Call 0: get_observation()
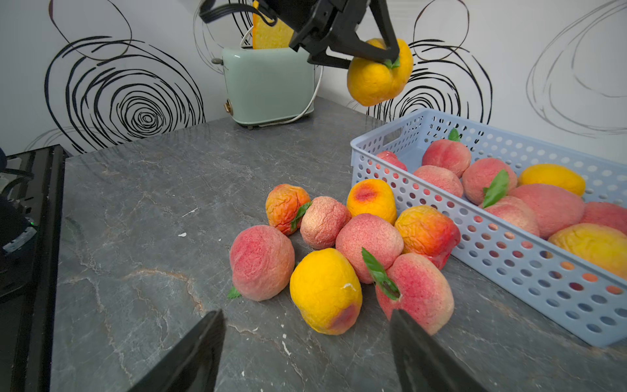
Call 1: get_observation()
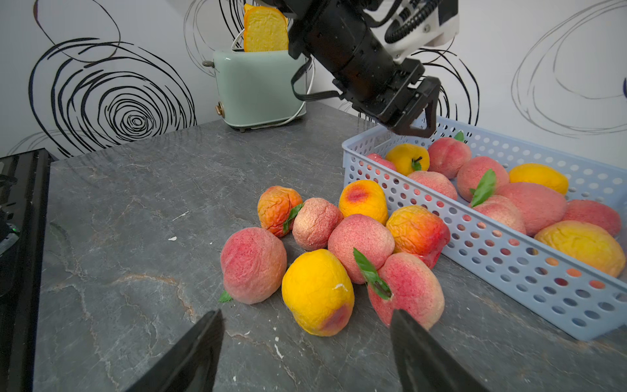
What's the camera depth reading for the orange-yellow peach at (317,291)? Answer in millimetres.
around 187 mm

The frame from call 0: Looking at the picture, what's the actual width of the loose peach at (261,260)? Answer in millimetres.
around 65 mm

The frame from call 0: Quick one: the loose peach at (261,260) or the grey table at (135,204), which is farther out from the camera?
the grey table

